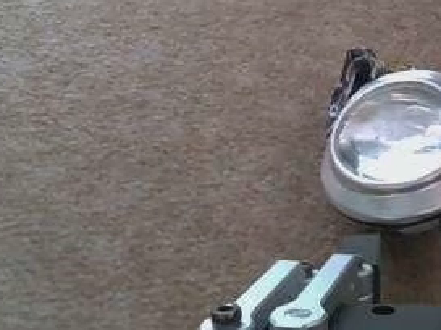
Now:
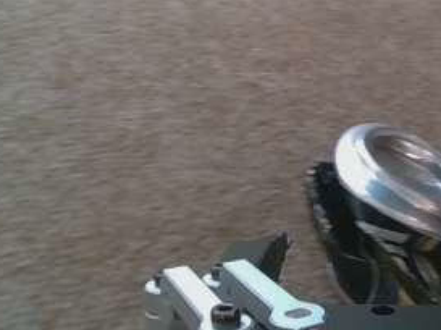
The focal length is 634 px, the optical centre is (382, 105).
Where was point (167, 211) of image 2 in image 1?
[250, 1]
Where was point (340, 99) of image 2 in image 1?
out of view
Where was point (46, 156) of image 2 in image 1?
out of view
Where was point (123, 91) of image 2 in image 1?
out of view
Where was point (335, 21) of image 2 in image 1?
out of view
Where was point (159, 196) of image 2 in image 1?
out of view
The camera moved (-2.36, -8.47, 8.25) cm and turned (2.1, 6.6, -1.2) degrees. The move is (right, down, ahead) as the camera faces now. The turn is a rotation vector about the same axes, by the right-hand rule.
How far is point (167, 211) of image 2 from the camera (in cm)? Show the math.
Match in image 1: (250, 1)
Lens distortion: small
With the camera's turn undone = (250, 1) rotated by (-2.1, -6.6, 1.2) degrees = (175, 18)
Parallax in y = 18 - 211 = -193 px
Pixels from centre = 18 - 105 = -87 px
Depth = (focal length * move down - pixels from centre * move ahead) / parallax = (634 * (-8.47) - (-87) * 8.25) / (-193) = (-5369.98 - (-717.75)) / (-193) = -4652.23 / (-193) = 24.1 cm
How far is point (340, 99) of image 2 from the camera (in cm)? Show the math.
Match in image 1: out of view, so can't triangulate
Depth ≈ 31.0 cm
